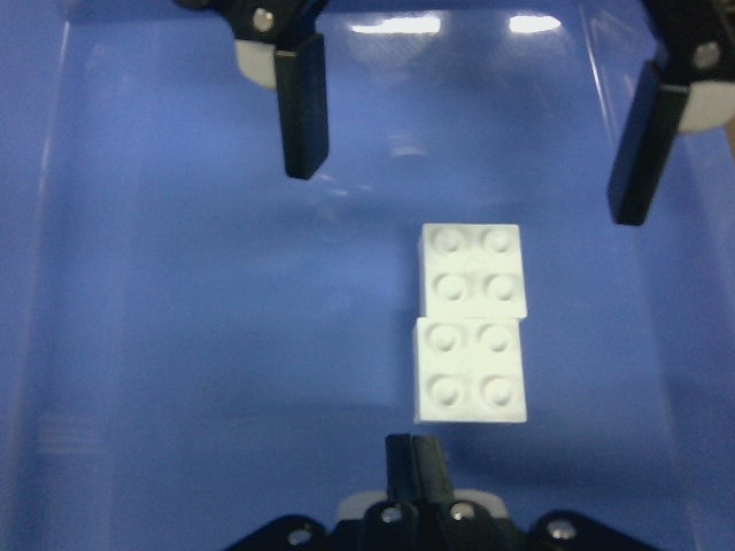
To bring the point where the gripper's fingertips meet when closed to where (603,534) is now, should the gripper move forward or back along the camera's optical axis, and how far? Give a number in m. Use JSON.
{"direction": "back", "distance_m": 0.057}

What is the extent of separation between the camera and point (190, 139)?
208 mm

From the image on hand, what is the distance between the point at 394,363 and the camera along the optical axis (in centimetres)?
18.3

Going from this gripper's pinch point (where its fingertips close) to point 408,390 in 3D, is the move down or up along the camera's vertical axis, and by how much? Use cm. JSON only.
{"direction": "up", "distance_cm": 1.9}

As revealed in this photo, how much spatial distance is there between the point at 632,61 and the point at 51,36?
0.755 feet

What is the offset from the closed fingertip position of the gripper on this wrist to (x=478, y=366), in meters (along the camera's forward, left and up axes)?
(0.003, -0.021, 0.030)

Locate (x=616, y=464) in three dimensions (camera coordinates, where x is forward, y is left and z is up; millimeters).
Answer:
(174, -80, -62)

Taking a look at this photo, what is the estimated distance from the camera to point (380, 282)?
0.192m

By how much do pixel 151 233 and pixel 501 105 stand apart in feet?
0.477

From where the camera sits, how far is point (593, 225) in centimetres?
20.0

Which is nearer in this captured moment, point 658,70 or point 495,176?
point 658,70

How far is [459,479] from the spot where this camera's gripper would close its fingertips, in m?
0.022

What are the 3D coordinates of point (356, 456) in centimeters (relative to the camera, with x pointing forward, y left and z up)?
(17.4, 0.5, -6.0)

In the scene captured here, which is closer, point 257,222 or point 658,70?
point 658,70

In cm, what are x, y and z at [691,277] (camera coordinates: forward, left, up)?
(17.8, -10.7, -0.1)

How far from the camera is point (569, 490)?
172 millimetres

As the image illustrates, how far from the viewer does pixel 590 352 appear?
0.608 feet

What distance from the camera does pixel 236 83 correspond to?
216 mm

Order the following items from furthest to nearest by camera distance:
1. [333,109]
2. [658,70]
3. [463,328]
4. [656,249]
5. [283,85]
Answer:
[333,109]
[656,249]
[463,328]
[283,85]
[658,70]

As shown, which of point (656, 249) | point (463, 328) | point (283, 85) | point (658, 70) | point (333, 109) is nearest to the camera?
point (658, 70)

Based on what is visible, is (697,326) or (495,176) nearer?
(697,326)

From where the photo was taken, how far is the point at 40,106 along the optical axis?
200 mm

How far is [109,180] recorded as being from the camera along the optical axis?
0.202m

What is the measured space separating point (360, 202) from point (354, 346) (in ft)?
0.180

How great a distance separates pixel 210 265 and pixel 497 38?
15.1cm

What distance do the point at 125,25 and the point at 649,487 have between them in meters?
0.265

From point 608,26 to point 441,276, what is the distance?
0.138m
